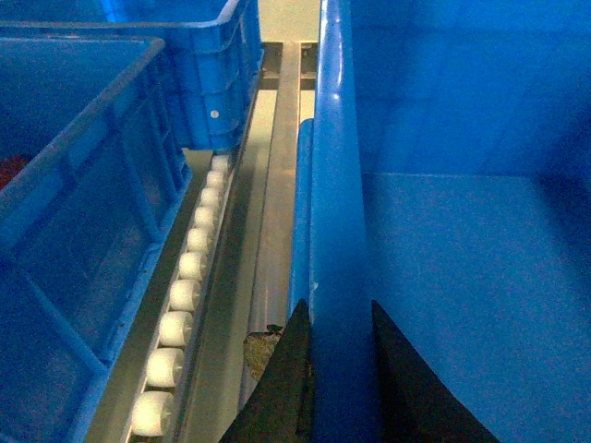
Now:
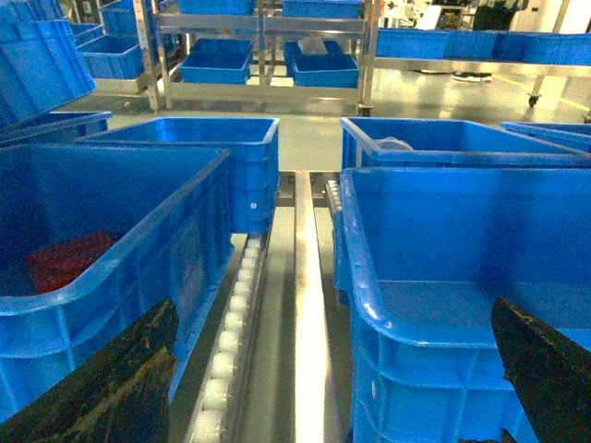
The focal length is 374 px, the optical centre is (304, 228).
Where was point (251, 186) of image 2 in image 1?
[207, 89]
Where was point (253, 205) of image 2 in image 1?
[214, 113]
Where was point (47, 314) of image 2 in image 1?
out of view
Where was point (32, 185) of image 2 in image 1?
out of view
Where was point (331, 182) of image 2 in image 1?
hidden
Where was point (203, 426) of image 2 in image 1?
out of view
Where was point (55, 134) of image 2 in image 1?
out of view
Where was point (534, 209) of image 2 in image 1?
out of view
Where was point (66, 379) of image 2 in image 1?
on the gripper
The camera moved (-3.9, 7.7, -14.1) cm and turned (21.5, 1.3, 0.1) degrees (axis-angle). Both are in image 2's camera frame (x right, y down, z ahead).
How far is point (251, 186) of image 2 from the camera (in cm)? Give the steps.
Same point in image 1: (207, 89)
Lens distortion: small
Corrected for the turn = (207, 89) rotated by (-21.5, -1.3, -0.1) degrees = (204, 235)
Disparity in y = 235 - 186 = 49 px
Pixels from centre = 235 - 228 = 7 px
Depth = (focal length × move down - pixels from centre × move ahead) / disparity = (374 × 7.7 - 7 × (-14.1)) / 49 = (2879.8 - (-98.7)) / 49 = 2978.5 / 49 = 60.8 cm
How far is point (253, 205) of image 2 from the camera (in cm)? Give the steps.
Same point in image 1: (214, 113)
Lens distortion: small
Corrected for the turn = (214, 113) rotated by (-21.5, -1.3, -0.1) degrees = (209, 257)
Disparity in y = 257 - 205 = 52 px
Pixels from centre = 257 - 228 = 29 px
Depth = (focal length × move down - pixels from centre × move ahead) / disparity = (374 × 7.7 - 29 × (-14.1)) / 52 = (2879.8 - (-408.9)) / 52 = 3288.7 / 52 = 63.2 cm
